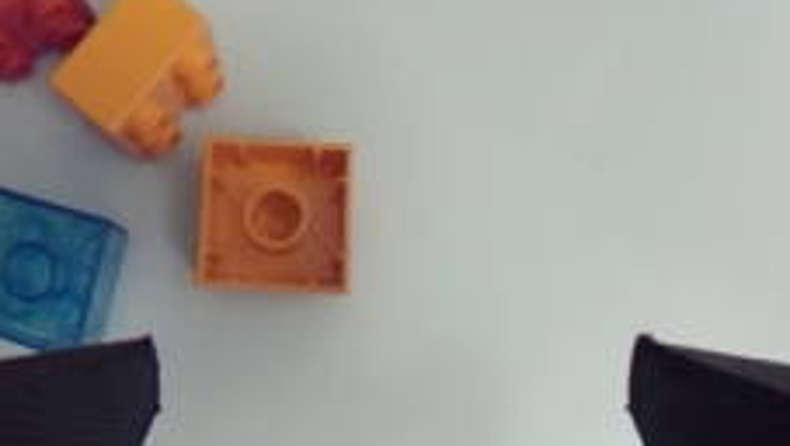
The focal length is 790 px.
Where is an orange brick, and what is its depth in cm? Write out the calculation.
Location: (137, 74)
Opposite edges: (98, 127), (195, 14)
Size in the image = sqrt((195 - 98)^2 + (127 - 14)^2) = 149 px
Physical size: about 3.1 cm
Depth = focal length * physical size / size in the image = 790 * 3.1 / 149 = 16.4 cm
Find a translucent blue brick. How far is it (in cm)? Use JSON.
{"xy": [36, 283], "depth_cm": 15.5}
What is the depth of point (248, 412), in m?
0.175
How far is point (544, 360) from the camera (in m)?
0.185
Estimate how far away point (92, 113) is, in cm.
15.3
